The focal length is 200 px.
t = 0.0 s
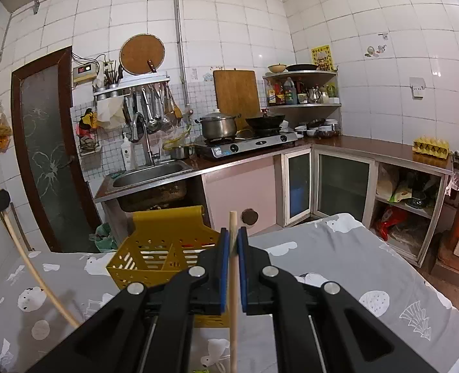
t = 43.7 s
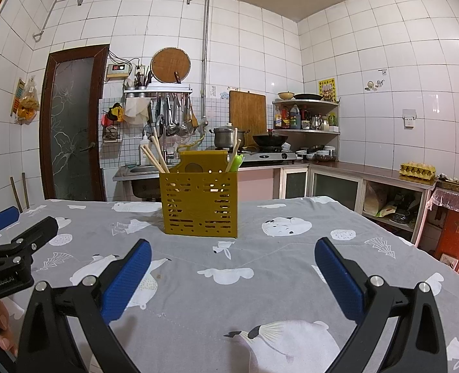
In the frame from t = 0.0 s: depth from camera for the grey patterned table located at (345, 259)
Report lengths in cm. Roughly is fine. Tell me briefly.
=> 32 cm from the camera.
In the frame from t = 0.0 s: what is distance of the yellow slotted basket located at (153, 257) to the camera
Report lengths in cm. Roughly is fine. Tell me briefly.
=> That's 28 cm.
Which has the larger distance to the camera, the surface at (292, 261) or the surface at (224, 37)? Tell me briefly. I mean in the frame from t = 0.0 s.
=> Farther: the surface at (224, 37)
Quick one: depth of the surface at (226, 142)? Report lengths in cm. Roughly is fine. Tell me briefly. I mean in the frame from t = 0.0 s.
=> The depth is 128 cm.
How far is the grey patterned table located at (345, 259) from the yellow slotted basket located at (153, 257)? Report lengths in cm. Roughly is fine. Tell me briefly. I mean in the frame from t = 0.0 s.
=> They're about 34 cm apart.
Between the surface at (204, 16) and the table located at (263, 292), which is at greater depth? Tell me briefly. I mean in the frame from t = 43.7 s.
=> The surface at (204, 16), by depth.
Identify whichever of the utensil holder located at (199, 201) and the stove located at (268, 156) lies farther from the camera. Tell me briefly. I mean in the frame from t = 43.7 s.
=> I think the stove.
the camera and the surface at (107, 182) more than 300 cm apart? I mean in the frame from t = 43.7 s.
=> No
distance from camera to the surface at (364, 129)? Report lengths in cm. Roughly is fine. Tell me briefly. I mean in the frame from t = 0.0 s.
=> Approximately 146 cm.
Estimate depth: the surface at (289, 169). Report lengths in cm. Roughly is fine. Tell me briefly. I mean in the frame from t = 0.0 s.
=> Roughly 139 cm.
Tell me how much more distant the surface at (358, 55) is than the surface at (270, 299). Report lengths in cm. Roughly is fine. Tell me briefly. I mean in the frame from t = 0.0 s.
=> 113 cm farther.
